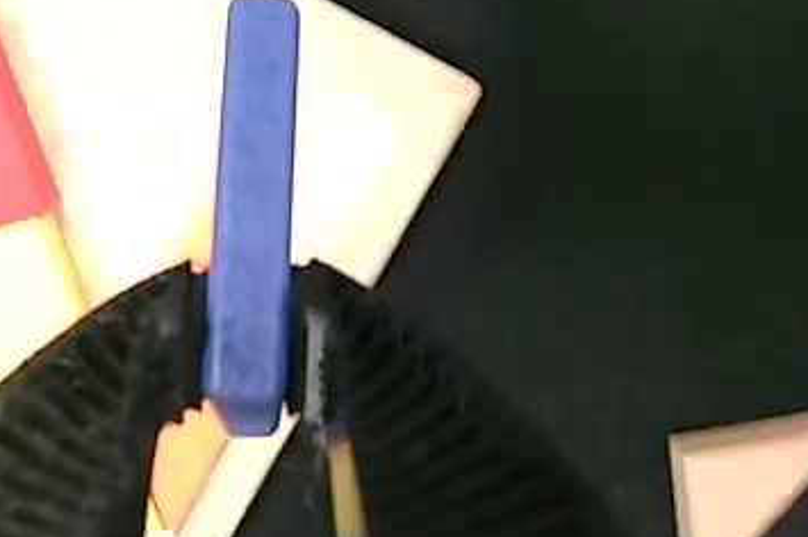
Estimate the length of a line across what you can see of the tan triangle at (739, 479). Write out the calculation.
Physical size ≈ 2.8 cm
Edges: (688, 432), (780, 517)
Apparent size = √((780 − 688)² + (517 − 432)²) = 125 px
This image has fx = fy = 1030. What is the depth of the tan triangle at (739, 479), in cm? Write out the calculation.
Distance from the camera = focal length × physical size ÷ apparent size = 1030 × 2.8 ÷ 125 = 23.1 cm
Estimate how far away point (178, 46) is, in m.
0.196
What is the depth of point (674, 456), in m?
0.215
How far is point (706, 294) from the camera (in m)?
0.211
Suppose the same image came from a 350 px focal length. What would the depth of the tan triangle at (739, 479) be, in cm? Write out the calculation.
Distance from the camera = focal length × physical size ÷ apparent size = 350 × 2.8 ÷ 125 = 7.8 cm
